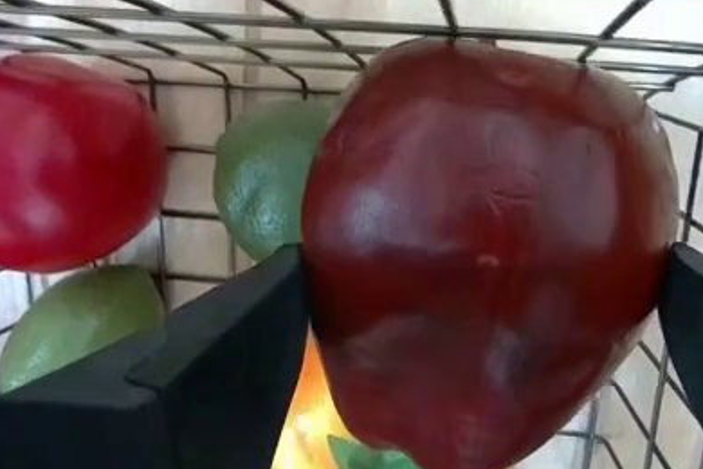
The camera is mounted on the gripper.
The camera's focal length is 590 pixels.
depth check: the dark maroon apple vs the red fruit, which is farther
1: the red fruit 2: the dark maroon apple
1
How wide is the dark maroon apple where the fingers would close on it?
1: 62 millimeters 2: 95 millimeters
1
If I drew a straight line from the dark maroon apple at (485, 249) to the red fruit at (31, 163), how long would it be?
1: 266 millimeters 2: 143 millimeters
2
